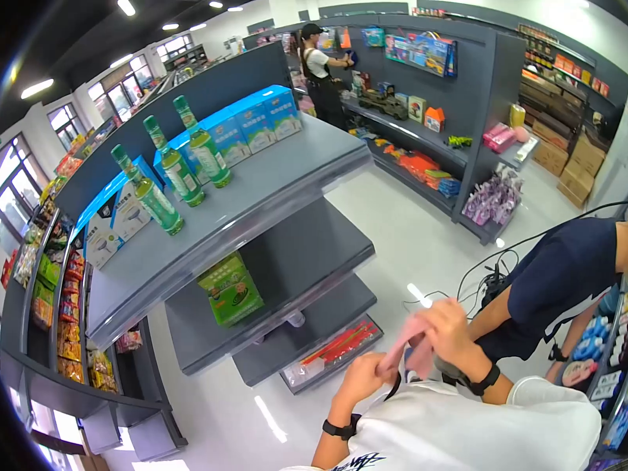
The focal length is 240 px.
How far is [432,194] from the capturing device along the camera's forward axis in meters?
2.10

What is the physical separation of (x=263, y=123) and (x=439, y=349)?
0.55 meters

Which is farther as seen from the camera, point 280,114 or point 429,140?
point 429,140

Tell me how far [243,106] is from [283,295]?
1.557 ft

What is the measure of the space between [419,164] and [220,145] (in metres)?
2.21

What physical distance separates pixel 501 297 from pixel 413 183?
82.88 inches

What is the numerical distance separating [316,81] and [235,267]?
239.1 cm

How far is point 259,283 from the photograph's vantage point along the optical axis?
674mm

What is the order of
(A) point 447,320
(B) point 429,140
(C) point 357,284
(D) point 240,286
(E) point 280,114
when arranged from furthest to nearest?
(B) point 429,140, (C) point 357,284, (D) point 240,286, (E) point 280,114, (A) point 447,320

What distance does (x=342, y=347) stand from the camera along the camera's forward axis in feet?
4.51

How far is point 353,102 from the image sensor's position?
2.53 meters

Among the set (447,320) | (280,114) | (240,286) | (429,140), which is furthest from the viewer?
(429,140)

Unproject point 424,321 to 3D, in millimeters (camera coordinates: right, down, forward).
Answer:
(198, 156, 384)

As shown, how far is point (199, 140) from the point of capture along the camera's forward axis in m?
0.36

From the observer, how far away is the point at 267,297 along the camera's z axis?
2.088ft

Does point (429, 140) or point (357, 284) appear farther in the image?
point (429, 140)

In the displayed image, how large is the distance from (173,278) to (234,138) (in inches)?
11.13

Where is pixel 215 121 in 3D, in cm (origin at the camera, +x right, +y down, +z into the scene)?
(-19.8, -22.2, 40.8)

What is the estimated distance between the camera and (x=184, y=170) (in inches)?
14.62

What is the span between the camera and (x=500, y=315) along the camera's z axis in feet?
1.49

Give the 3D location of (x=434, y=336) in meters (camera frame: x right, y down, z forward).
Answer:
(0.215, 0.185, 0.371)

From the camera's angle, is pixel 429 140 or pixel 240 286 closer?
pixel 240 286

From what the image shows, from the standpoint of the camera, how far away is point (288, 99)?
433mm
